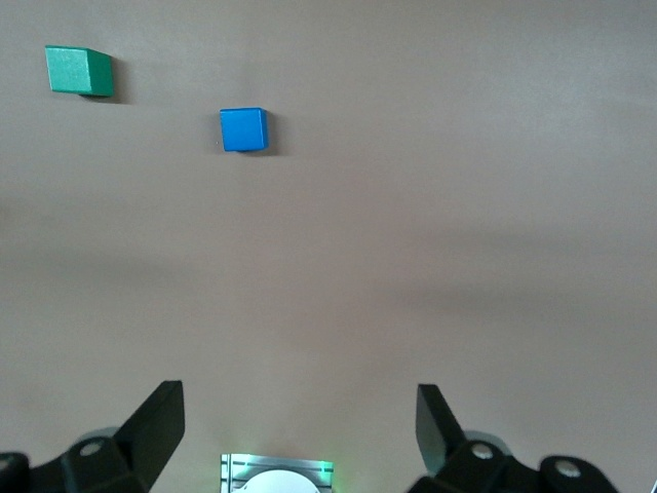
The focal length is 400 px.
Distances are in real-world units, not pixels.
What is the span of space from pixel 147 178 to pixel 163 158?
1.47 inches

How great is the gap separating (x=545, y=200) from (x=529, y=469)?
1.734 feet

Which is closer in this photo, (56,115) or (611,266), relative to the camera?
(56,115)

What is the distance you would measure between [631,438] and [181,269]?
0.796 meters

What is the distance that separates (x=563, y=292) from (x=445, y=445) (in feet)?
1.891

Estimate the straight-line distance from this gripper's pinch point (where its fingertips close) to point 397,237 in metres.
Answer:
0.428

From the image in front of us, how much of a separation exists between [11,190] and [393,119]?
54.0 centimetres

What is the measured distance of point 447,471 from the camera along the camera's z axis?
0.097m

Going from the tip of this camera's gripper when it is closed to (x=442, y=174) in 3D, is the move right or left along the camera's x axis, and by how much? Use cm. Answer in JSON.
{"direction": "right", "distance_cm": 16.4}

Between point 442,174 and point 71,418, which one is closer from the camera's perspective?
point 442,174

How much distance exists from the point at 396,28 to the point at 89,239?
51.3 cm

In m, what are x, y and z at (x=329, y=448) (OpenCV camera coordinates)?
(-0.004, 0.345, 0.681)

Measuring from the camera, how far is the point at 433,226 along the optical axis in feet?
1.857

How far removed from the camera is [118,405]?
2.156ft

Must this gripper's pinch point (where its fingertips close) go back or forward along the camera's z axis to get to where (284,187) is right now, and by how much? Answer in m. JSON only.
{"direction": "forward", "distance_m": 0.387}

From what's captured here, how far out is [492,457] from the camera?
0.101 meters

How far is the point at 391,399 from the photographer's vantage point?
2.137ft

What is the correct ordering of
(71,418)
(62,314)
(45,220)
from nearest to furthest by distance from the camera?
1. (45,220)
2. (62,314)
3. (71,418)

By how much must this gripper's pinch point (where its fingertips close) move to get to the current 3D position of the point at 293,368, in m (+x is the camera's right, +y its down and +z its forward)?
(-0.050, 0.132, 0.471)

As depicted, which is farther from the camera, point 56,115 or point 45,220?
point 45,220

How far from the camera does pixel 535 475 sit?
10.1 centimetres

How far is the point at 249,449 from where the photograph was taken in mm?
683

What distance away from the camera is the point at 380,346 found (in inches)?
24.53

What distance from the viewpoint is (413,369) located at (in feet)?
2.083

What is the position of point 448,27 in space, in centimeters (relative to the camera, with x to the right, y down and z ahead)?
(14.6, -27.6, 49.1)

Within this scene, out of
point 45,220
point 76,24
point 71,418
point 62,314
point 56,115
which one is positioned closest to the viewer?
point 76,24

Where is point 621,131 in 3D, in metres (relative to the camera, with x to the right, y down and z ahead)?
(0.389, -0.156, 0.527)
